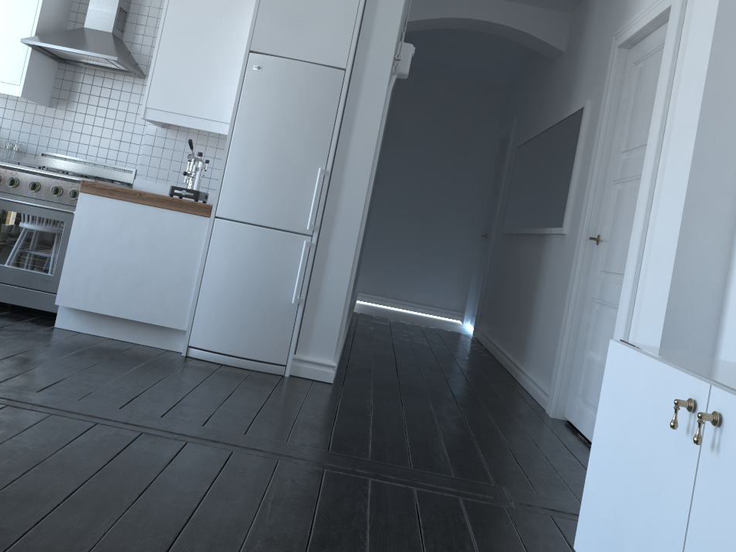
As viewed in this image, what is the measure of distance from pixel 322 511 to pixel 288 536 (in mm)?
227

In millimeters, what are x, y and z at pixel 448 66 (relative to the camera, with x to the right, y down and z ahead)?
(992, -2586, 8110)

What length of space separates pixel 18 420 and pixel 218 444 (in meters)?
0.71

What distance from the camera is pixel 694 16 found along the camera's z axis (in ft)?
8.60

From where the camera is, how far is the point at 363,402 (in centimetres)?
372

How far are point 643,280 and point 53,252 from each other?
11.0 feet

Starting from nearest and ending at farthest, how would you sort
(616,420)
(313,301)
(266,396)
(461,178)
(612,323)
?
1. (616,420)
2. (266,396)
3. (612,323)
4. (313,301)
5. (461,178)

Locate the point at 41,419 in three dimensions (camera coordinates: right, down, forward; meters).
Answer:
(-1.19, 0.52, 2.55)

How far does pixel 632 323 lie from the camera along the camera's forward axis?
10.8ft

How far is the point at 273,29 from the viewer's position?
383 cm

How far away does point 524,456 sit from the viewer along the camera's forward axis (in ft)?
10.9

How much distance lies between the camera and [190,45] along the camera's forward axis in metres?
4.16

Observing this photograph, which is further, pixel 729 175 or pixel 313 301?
pixel 313 301

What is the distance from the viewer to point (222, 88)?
4173 millimetres

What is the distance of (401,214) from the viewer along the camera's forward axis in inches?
345

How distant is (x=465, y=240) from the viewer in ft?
28.8

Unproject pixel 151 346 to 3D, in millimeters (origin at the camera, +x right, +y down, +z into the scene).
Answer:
(-1266, 404, 4029)

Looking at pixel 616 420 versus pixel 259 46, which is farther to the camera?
pixel 259 46

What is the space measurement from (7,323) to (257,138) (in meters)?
1.76

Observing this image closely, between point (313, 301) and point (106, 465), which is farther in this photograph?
point (313, 301)

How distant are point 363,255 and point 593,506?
678 centimetres

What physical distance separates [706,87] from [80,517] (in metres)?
2.50

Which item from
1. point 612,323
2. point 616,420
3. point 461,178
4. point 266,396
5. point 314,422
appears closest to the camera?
point 616,420
